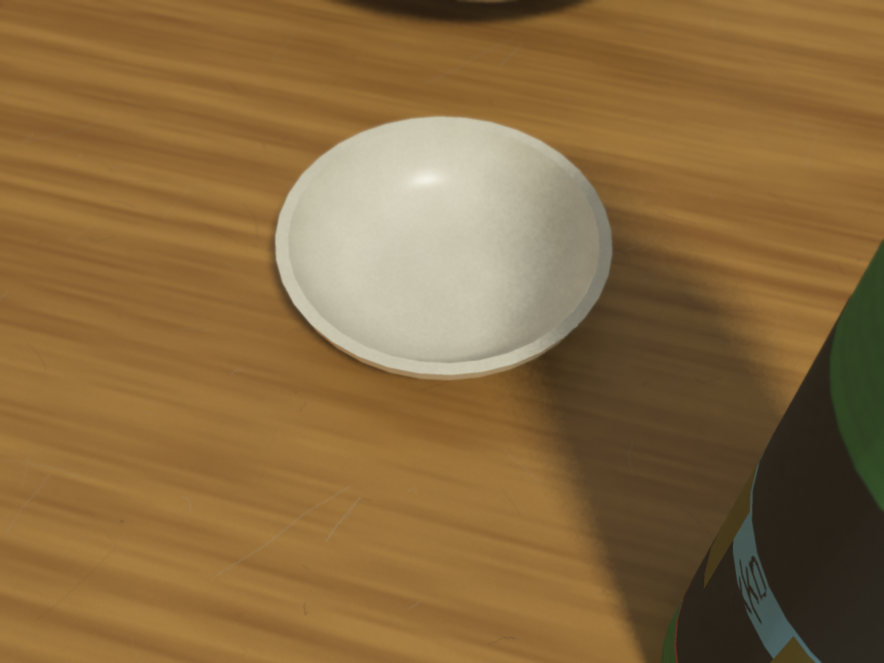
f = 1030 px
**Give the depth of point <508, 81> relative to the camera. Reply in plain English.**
It's roughly 0.304 meters from the lens.

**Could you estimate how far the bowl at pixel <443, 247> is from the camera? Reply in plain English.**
The depth is 0.261 meters.

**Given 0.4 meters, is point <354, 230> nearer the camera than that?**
Yes.

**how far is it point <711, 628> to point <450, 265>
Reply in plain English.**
0.119 meters or so.

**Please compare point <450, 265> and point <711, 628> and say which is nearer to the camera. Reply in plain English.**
Looks like point <711, 628>.

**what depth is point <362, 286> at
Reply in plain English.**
Its depth is about 0.254 meters.

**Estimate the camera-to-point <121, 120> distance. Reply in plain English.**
It's roughly 0.292 meters from the lens.

